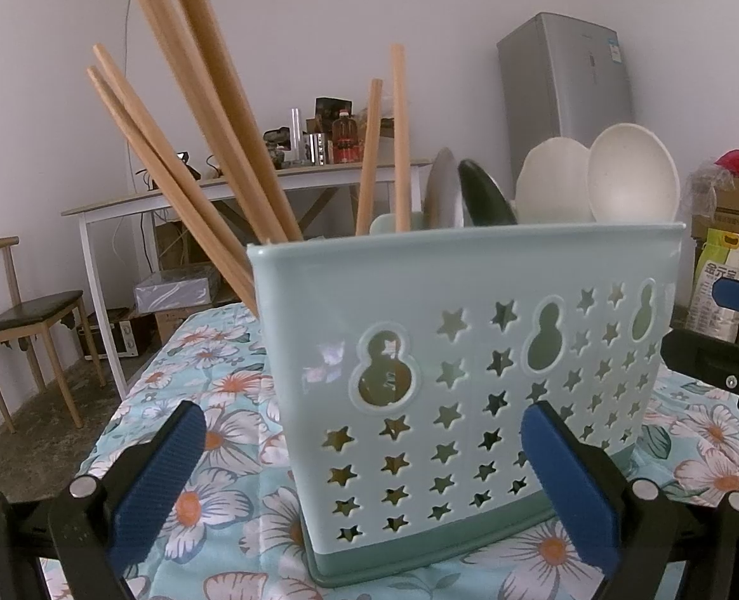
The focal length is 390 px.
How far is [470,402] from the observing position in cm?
12.2

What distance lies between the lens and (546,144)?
0.524ft

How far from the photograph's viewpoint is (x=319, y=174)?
1.075 meters

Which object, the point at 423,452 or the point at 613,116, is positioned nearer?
the point at 423,452

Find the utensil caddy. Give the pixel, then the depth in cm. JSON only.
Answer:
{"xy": [461, 380], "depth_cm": 11.8}

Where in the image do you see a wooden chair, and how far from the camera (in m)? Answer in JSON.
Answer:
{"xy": [23, 317], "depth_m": 0.930}

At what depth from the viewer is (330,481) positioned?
0.120m

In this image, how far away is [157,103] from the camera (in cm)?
196.7

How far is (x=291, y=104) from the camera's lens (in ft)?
6.744

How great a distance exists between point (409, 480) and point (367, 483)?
0.050ft

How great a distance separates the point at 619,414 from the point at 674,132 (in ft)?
7.407

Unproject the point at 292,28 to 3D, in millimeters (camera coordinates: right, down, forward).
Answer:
(-458, -1657, 1937)

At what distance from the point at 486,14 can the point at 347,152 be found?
163.9 centimetres

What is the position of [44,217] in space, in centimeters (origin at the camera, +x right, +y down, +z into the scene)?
(-150.1, -38.7, 131.5)

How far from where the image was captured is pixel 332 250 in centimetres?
9.8

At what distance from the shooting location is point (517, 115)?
2.043 m

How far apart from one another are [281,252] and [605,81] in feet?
7.725

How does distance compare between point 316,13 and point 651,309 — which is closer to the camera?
point 651,309

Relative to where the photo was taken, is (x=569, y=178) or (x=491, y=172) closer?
(x=569, y=178)
